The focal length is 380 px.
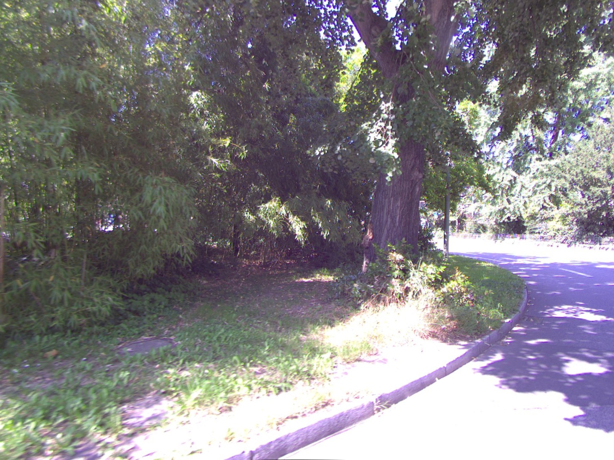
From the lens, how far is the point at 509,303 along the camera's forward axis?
7138 mm

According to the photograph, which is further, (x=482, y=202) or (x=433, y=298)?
(x=482, y=202)

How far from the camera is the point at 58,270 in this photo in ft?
12.7

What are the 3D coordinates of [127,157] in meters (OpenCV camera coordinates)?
(-2.68, -1.04, 5.59)

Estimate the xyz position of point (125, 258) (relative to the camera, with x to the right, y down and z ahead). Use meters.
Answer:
(-2.78, 0.42, 5.72)

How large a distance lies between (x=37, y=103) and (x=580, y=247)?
33.3 meters

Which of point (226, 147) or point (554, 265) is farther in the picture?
point (554, 265)

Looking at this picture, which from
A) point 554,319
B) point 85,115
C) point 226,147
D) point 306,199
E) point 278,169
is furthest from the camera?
point 278,169

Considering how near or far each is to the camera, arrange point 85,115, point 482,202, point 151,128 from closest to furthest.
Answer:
1. point 85,115
2. point 151,128
3. point 482,202

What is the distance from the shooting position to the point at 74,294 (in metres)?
4.48

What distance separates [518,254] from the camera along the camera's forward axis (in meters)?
21.8

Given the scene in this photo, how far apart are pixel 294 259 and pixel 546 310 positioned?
7.07 metres

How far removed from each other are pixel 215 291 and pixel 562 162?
104ft

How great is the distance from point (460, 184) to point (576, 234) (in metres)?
19.6

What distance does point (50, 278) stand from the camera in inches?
154

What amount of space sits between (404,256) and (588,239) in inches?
1233

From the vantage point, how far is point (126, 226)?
5049mm

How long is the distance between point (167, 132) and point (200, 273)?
2.97m

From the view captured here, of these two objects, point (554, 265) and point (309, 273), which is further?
point (554, 265)

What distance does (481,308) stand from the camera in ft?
20.0

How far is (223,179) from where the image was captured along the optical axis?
1005 centimetres

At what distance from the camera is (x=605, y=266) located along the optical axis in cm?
1538

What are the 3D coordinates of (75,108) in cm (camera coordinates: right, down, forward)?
(-240, -121, 387)
